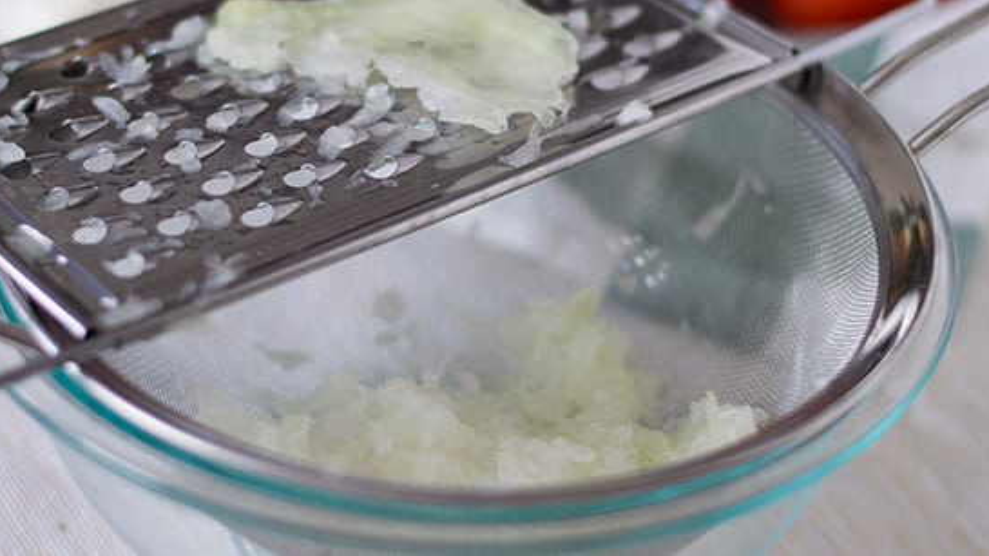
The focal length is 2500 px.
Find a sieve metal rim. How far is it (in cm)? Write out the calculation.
Pixel: (692, 475)
Endpoints: (142, 439), (946, 243)
Size in the image = sqrt((946 - 142)^2 + (439 - 243)^2) = 828 px
Real size: about 14.3 cm
Depth = focal length * real size / size in the image = 2500 * 14.3 / 828 = 43.2 cm
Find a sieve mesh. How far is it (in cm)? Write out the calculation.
Pixel: (614, 223)
Endpoints: (109, 364), (875, 229)
Size in the image = sqrt((875 - 109)^2 + (364 - 229)^2) = 778 px
Real size: about 15.1 cm
Depth = focal length * real size / size in the image = 2500 * 15.1 / 778 = 48.5 cm
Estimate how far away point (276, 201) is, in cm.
42.5
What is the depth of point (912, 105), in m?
0.583
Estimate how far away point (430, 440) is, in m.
0.448
